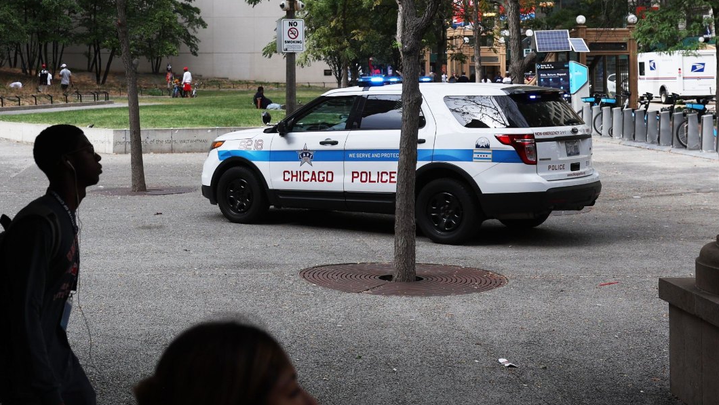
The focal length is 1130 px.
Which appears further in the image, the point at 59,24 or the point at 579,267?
the point at 59,24

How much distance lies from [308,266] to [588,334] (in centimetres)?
353

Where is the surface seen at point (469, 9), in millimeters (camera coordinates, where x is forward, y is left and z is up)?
(40992, -3922, 6951)

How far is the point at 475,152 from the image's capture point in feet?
40.4

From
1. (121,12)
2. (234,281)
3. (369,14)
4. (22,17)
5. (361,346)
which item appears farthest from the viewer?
(22,17)

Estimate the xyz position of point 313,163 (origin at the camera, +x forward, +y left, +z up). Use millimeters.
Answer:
(13469, 547, 469)

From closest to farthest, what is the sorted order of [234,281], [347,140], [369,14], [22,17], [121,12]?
[234,281], [347,140], [121,12], [369,14], [22,17]

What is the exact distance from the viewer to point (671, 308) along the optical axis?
6.40 m

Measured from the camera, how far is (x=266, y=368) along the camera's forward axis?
175 centimetres

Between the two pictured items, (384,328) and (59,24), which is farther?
(59,24)

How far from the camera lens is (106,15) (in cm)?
6488

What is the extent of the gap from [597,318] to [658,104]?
49072mm

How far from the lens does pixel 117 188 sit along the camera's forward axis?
18275 millimetres

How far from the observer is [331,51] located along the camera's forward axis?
44.9 metres

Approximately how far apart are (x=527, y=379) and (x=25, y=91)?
187 feet

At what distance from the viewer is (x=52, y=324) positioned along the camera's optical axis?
3551mm

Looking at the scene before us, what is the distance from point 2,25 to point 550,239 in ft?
159

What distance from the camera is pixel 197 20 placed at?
7218 centimetres

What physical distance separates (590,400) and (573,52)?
38.2 metres

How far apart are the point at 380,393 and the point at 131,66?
40.8 ft

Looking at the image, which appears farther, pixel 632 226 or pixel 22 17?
pixel 22 17

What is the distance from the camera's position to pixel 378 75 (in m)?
14.3

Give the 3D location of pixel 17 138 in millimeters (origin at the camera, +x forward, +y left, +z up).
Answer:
(30819, 9466, 1788)
